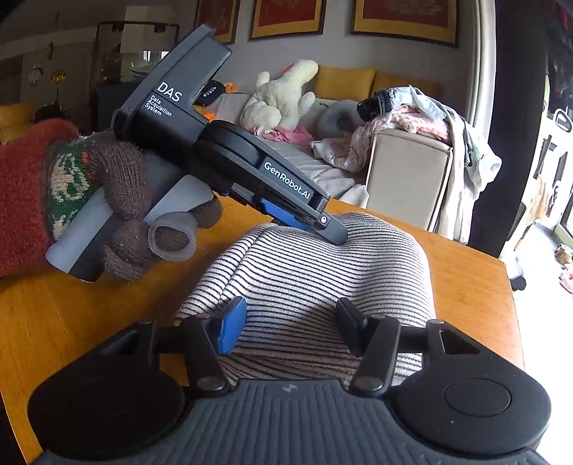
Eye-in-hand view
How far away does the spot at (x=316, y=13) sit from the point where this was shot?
roughly 1.364 meters
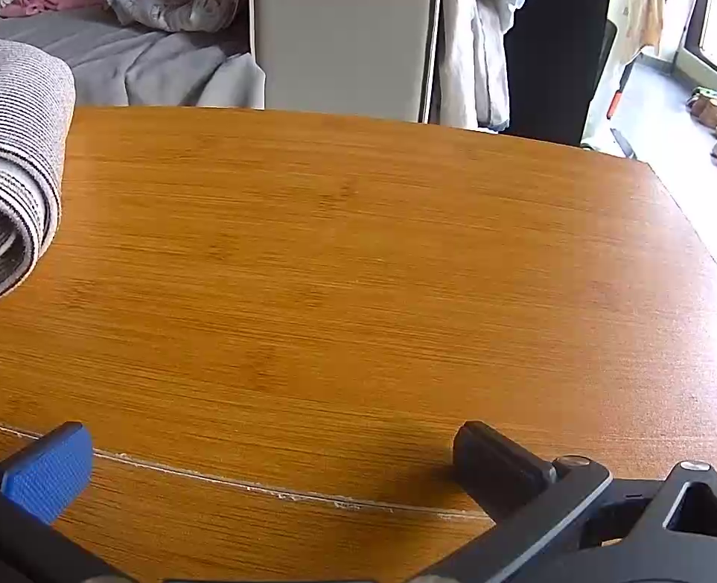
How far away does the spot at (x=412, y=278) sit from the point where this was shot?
roughly 0.224 meters
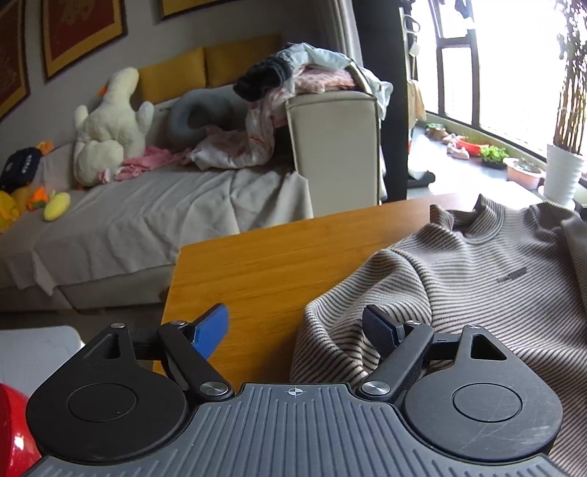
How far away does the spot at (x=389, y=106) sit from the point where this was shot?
roughly 1.105 meters
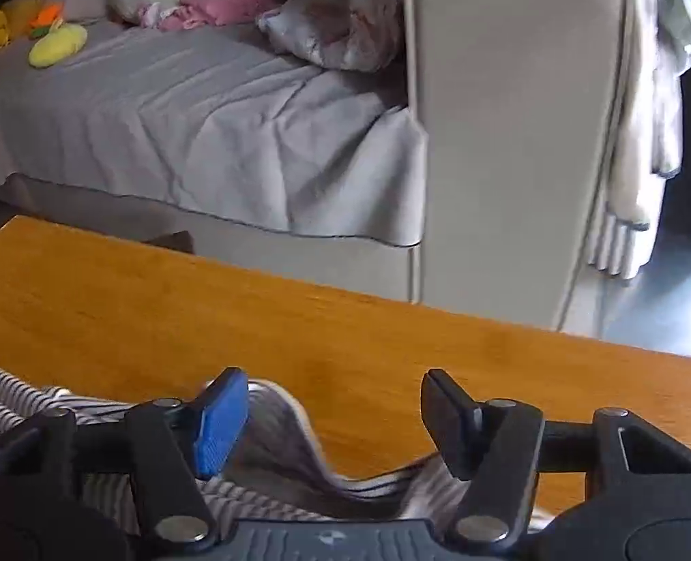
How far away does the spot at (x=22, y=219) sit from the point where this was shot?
roughly 0.346 meters
